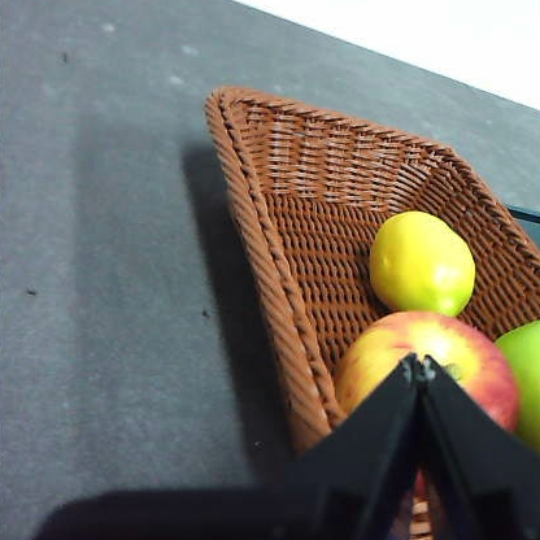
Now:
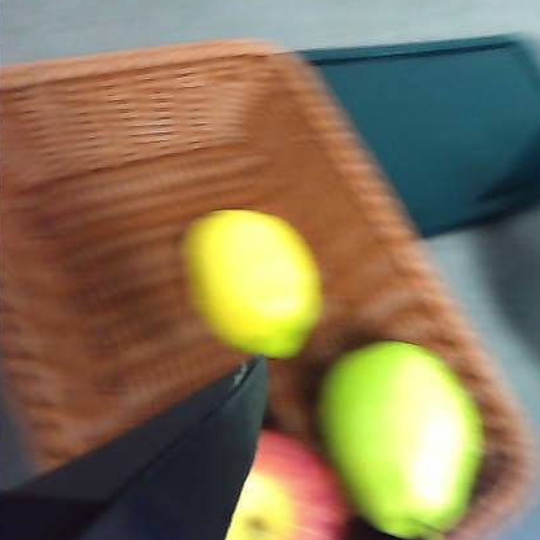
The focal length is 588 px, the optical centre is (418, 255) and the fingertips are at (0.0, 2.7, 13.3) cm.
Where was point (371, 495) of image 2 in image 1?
out of view
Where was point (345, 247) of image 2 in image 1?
[490, 272]
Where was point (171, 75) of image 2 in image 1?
[376, 144]
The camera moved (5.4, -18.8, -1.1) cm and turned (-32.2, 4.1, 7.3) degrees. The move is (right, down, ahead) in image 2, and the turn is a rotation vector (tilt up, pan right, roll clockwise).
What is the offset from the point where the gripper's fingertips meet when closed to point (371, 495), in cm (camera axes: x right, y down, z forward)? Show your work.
In image 1: out of view, so can't triangulate
Depth ≈ 25.4 cm
Right of the camera = (x − centre x) × depth ÷ focal length = (371 − 418) × 25.4 ÷ 588 = -2.0 cm
Down from the camera = (y − centre y) × depth ÷ focal length = (495 − 255) × 25.4 ÷ 588 = 10.4 cm
From the fingertips = (right, down, depth) − fingertips = (-2.0, 10.4, 25.4) − (0.0, 2.7, 13.3) = (-2.0, 7.7, 12.1) cm
Between the fingers? no
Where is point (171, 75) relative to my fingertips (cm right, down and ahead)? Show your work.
In image 1: (376, 144)
Lens distortion: small
Without the rotation = (376, 144) rotated by (32.2, -4.1, -7.3) degrees = (265, -281)
Shift in y = -281 − 75 = -356 px
Pixels from centre = -281 − 255 = -536 px
Depth = (focal length × move down − pixels from centre × move ahead) ÷ shift = (588 × (-18.8) − (-536) × (-1.1)) ÷ (-356) = (-11054.4 − 589.6) ÷ (-356) = -11644 ÷ (-356) = 32.7 cm
Right of the camera = (x − centre x) × depth ÷ focal length = (171 − 418) × 32.7 ÷ 588 = -13.7 cm
Down from the camera = (y − centre y) × depth ÷ focal length = (75 − 255) × 32.7 ÷ 588 = -10.0 cm
From the fingertips = (right, down, depth) − fingertips = (-13.7, -10.0, 32.7) − (0.0, 2.7, 13.3) = (-13.7, -12.7, 19.4) cm
Between the fingers? no
